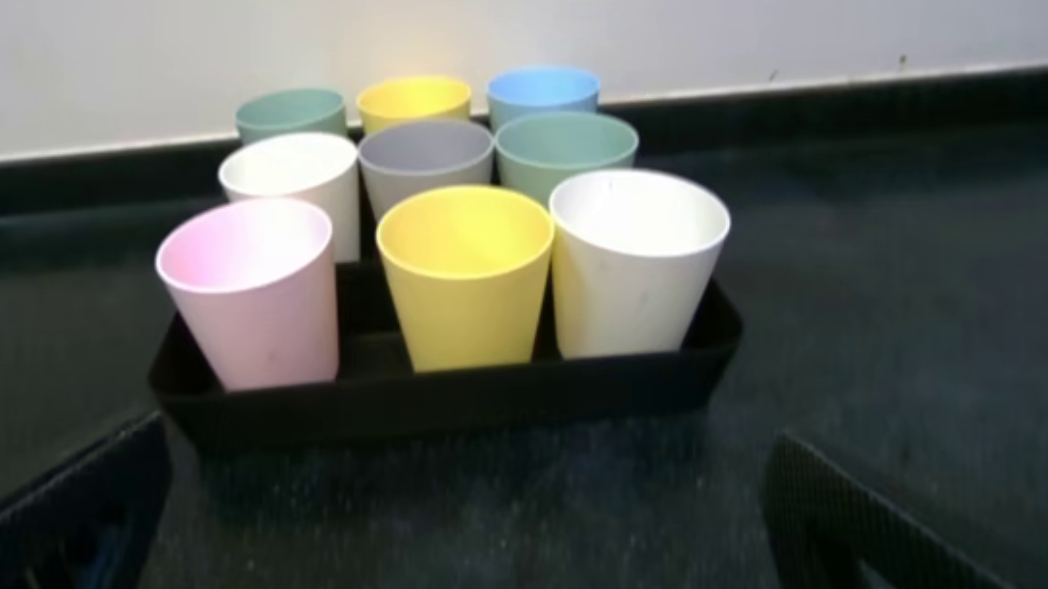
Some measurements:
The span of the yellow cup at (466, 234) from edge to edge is 0.07 m.
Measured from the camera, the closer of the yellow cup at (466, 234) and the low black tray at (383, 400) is the low black tray.
